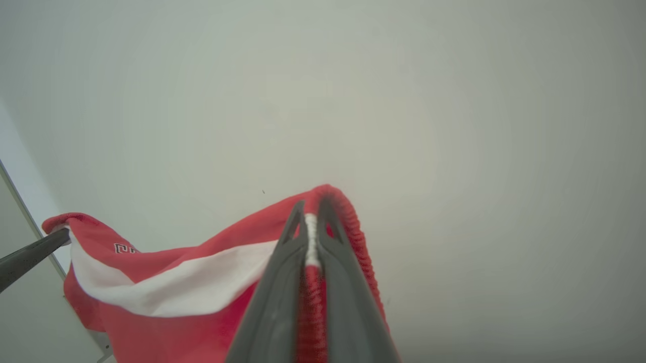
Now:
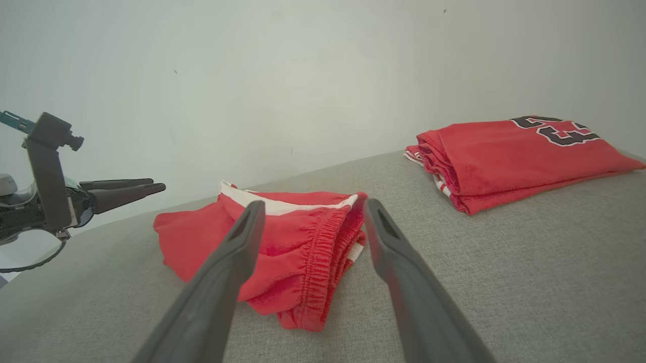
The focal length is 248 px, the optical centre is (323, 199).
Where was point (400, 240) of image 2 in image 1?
on the gripper
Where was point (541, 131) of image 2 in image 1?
out of view
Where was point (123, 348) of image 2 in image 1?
out of view
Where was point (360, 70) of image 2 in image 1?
[541, 227]
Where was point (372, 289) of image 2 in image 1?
out of view
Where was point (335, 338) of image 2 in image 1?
out of view
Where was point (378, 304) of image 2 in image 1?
out of view
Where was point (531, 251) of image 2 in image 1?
out of view
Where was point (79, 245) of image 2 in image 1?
out of view
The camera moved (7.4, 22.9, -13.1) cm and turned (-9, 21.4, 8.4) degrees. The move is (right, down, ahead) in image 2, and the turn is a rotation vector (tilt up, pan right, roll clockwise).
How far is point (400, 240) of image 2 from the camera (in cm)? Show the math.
Match in image 1: it moves with the camera, so can't triangulate
Depth by eye ≈ 8.6 cm
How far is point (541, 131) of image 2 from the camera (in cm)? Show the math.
Match in image 1: out of view, so can't triangulate
Depth by eye ≈ 30.8 cm
